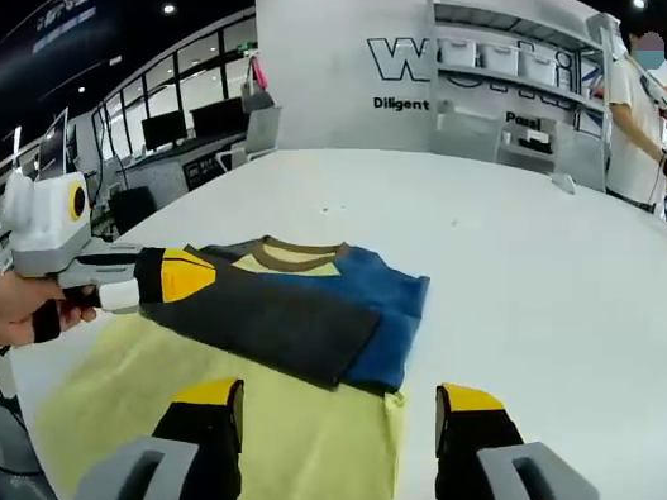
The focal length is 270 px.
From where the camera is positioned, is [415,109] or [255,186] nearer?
[255,186]

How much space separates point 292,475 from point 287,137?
9.565 feet

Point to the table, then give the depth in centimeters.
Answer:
(548, 276), 27.8 centimeters

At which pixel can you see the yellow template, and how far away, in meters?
[281,452], 0.145 meters

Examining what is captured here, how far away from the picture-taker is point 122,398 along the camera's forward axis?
167mm

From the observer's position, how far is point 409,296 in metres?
0.265

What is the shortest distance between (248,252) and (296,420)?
24.9cm

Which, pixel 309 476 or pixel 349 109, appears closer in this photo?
pixel 309 476

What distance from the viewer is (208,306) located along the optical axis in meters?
0.271

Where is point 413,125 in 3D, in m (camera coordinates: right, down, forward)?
(0.762, -1.203, 2.304)

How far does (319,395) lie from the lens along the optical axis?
0.185 m

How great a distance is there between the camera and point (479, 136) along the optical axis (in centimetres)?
151.7

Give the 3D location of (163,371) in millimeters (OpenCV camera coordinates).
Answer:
(-165, 115, 201)

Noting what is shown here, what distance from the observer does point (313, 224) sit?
438 millimetres

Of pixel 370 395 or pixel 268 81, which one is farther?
pixel 268 81

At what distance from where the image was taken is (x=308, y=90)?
2.359m

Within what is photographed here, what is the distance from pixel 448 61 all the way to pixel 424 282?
2.002 meters

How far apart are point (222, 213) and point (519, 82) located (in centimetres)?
217.1

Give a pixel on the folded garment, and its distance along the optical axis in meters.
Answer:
[294,306], 0.264 meters

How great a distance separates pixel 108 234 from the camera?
230.5 cm
